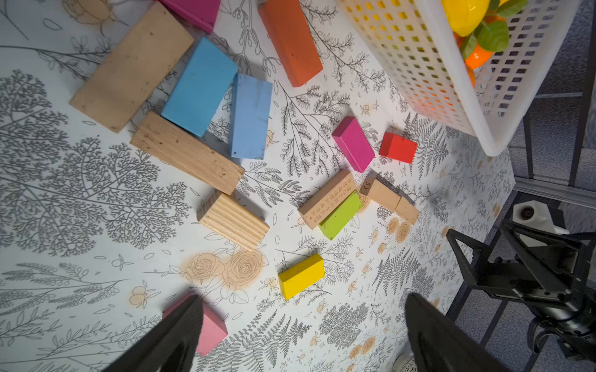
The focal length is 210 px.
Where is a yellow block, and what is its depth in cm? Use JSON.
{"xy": [301, 275], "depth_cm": 24.9}
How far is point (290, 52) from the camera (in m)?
0.169
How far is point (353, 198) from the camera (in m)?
0.259
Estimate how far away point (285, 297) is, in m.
0.247
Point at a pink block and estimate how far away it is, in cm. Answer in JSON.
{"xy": [348, 135], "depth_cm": 22.7}
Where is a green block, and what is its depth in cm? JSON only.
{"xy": [332, 225], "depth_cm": 25.3}
